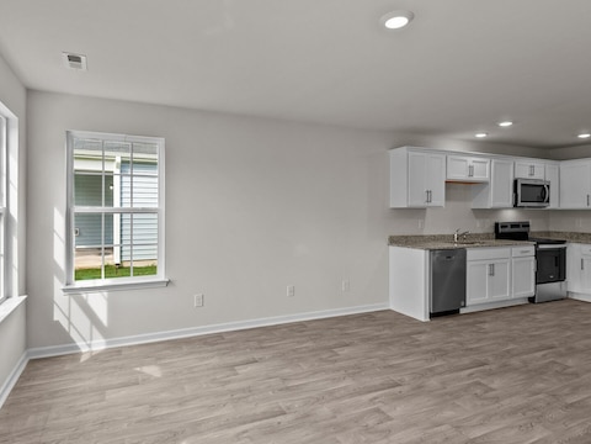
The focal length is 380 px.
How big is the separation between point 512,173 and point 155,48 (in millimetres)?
5469

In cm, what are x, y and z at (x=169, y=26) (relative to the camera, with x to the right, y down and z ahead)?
(-76, -117, 224)

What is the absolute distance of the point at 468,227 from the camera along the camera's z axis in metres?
6.03

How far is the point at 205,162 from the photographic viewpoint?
4.07m

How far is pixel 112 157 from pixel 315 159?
2.33 m

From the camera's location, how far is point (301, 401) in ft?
8.81

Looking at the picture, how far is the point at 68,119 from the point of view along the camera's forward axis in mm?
3443

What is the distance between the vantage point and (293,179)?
4.61m

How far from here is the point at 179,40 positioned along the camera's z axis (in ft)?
7.93

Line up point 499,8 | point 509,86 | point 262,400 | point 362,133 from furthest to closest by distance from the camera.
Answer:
point 362,133 → point 509,86 → point 262,400 → point 499,8

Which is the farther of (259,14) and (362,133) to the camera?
(362,133)

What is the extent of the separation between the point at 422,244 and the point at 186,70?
371cm

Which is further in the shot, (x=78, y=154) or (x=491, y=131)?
(x=491, y=131)

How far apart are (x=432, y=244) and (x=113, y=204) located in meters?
3.94

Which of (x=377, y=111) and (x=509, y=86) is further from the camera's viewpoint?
(x=377, y=111)

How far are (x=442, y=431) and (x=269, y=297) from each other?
247 cm

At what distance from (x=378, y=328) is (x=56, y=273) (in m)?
3.41

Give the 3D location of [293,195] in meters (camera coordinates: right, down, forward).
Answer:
(-0.03, -0.32, 4.61)

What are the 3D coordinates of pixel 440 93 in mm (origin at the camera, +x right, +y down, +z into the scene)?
(1326, -1187, 3564)

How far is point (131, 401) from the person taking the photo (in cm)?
262

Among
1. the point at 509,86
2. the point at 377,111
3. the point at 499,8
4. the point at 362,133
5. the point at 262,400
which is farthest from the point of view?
the point at 362,133

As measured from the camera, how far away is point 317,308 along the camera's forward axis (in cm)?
478

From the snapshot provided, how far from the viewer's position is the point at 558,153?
6.82 meters
